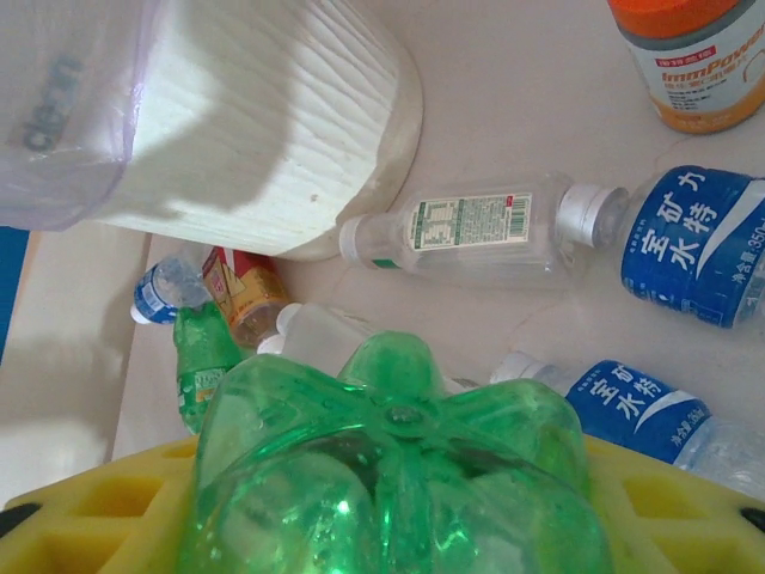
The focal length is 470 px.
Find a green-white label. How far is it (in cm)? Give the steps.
Position in the image: (490, 220)
Opposite edges: (469, 197), (473, 246)
Apparent size = sqrt((473 - 469)^2 + (246 - 197)^2) = 49 px
Actual size ≈ 2.8 cm
Depth = focal length * actual size / apparent size = 470 * 2.8 / 49 = 26.9 cm
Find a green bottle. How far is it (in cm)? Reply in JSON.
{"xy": [362, 471], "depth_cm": 5.9}
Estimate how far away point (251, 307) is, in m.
0.39
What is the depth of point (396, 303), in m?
0.36
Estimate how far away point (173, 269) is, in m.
0.48
